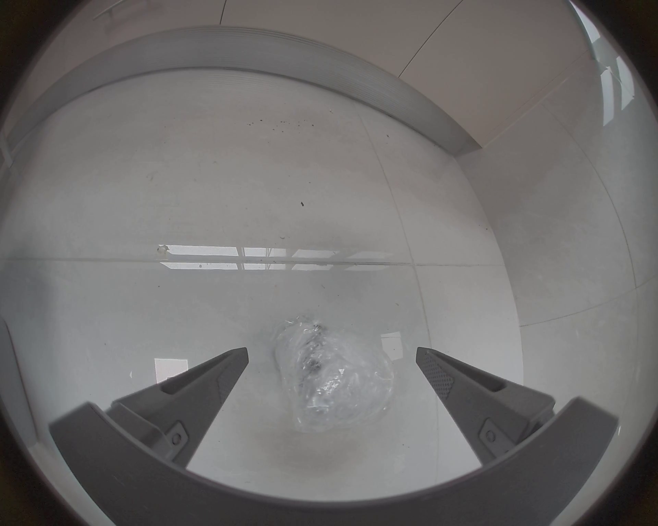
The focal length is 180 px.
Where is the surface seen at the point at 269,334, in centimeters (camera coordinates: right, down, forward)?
(-4.6, 5.4, 12.7)

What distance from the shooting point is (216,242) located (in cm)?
13.2

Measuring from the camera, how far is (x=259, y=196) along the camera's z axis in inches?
6.39

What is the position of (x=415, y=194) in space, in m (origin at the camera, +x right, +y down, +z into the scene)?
(0.157, -0.125, 0.291)

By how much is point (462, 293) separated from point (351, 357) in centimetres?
26.8

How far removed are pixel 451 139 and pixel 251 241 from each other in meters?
0.72

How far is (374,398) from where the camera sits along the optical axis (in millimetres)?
81

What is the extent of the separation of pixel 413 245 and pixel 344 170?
0.469 feet

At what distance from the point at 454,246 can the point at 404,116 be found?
16.43 inches

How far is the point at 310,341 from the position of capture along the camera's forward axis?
99 mm

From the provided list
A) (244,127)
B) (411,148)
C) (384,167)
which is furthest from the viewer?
(411,148)

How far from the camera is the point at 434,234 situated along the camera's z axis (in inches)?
10.67

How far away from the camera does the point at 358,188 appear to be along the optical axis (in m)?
0.23

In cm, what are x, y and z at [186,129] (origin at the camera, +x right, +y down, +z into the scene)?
(-17.7, -16.7, 14.9)

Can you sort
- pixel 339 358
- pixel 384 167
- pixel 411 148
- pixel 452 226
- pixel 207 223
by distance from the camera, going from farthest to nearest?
pixel 411 148, pixel 452 226, pixel 384 167, pixel 207 223, pixel 339 358

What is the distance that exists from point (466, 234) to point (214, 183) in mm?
470

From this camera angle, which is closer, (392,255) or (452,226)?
(392,255)

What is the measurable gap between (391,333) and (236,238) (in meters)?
0.17

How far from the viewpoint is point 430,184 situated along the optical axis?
34.4 centimetres

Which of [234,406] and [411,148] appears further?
[411,148]

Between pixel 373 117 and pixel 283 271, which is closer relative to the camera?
pixel 283 271

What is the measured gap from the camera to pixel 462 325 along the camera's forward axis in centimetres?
22.8

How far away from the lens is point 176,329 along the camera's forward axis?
9.8cm
